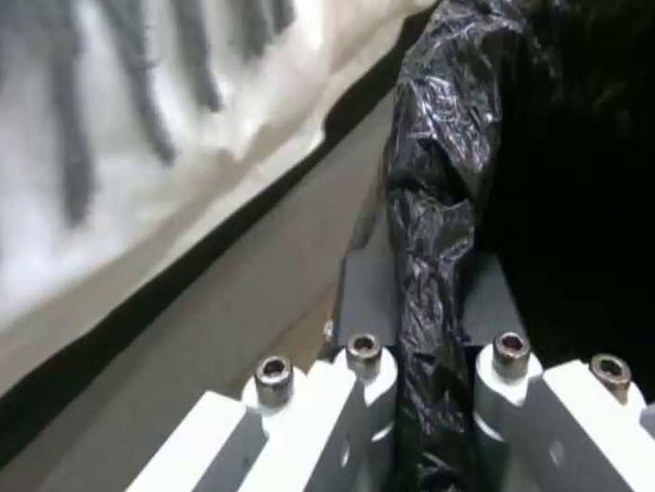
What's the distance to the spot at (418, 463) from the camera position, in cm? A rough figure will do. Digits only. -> 9
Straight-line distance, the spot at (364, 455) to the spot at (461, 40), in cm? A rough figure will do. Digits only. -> 8
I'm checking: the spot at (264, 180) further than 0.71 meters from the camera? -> No
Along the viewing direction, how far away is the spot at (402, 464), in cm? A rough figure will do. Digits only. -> 9
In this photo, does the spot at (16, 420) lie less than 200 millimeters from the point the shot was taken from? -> No
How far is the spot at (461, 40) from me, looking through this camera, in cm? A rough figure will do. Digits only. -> 12
